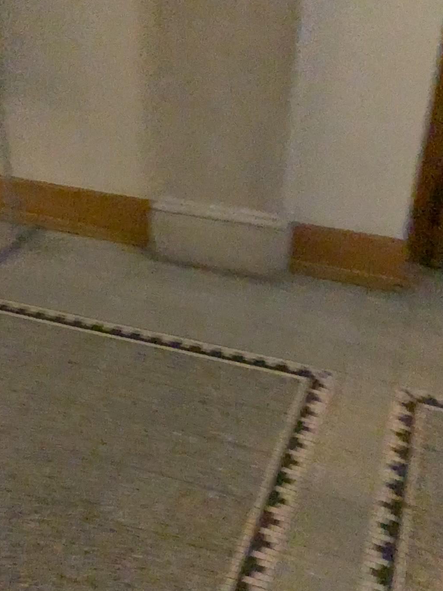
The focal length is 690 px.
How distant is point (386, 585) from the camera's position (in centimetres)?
167

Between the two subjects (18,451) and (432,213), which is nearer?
(18,451)

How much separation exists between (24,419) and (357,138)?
1.68m

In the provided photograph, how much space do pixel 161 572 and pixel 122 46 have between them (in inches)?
85.4

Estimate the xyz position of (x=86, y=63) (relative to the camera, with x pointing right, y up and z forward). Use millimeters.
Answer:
(-592, 1017, 3043)

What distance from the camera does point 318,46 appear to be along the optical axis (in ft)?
8.79

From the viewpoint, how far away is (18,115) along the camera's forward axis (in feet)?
10.7

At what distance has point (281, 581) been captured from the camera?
5.44 feet

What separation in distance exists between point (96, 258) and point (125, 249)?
0.17 metres

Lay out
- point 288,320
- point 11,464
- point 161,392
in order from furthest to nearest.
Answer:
point 288,320 → point 161,392 → point 11,464

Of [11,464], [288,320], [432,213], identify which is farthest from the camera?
[432,213]

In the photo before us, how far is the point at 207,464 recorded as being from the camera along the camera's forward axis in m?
2.01

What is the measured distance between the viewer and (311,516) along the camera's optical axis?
185 cm

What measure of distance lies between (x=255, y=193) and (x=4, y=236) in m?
1.29

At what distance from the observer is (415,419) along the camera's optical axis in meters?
2.23

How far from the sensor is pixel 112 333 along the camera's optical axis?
263 centimetres

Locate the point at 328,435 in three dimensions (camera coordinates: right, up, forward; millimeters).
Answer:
(331, -435, 2145)

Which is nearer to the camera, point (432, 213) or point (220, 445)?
point (220, 445)

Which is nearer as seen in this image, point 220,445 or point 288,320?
point 220,445

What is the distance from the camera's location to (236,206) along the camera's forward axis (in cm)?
298

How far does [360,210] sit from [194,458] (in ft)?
4.59

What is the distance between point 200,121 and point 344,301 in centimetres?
96

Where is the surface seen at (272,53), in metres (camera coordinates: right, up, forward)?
(0.19, 0.91, 2.64)
